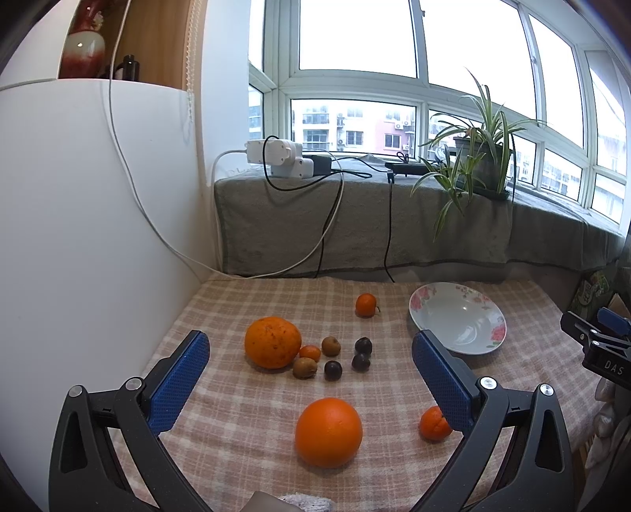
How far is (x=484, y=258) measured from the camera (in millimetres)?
426

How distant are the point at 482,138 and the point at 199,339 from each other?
54.6 cm

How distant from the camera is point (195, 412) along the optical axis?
22.4cm

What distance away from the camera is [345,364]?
30.4cm

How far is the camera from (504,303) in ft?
1.27

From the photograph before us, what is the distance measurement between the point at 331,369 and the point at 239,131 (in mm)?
601

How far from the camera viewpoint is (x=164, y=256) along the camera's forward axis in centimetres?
34.0

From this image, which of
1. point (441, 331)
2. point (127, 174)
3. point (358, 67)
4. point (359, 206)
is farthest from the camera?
point (358, 67)

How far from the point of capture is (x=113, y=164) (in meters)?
0.21

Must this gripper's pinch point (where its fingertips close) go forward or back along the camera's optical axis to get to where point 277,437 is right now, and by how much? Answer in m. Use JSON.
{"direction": "forward", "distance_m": 0.077}

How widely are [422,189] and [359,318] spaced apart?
267 mm

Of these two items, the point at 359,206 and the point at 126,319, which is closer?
the point at 126,319

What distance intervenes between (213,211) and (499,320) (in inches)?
22.64

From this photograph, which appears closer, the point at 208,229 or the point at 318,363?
the point at 318,363

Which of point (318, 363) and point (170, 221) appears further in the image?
point (170, 221)

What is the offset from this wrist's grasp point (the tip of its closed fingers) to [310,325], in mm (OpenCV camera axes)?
(0, 66, 244)

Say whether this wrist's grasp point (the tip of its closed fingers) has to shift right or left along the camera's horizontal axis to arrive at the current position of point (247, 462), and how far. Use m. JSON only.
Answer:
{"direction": "left", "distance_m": 0.065}

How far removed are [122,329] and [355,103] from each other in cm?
124.6

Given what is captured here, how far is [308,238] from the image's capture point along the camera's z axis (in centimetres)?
47.7

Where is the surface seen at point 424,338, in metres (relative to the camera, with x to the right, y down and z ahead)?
(0.048, 0.033, 0.092)

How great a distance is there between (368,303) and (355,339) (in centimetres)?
6.5

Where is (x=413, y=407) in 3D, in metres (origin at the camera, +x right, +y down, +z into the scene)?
(0.122, 0.173, 0.232)

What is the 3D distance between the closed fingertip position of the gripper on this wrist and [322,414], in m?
0.12

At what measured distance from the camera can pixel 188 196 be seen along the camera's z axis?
0.40 meters

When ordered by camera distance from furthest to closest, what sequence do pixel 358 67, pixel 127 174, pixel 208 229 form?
pixel 358 67 → pixel 208 229 → pixel 127 174

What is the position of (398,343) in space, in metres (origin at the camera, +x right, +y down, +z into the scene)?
(0.131, 0.122, 0.332)

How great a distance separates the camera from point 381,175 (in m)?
0.48
